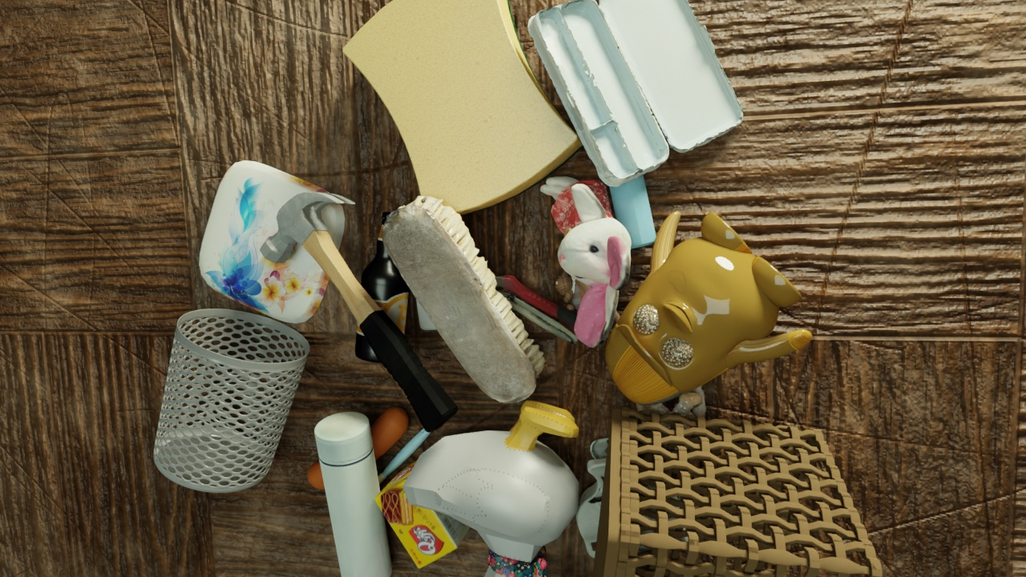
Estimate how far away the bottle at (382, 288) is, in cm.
90.6
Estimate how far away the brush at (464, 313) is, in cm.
84.5
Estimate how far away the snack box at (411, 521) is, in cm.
91.6
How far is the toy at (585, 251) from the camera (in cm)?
80.2
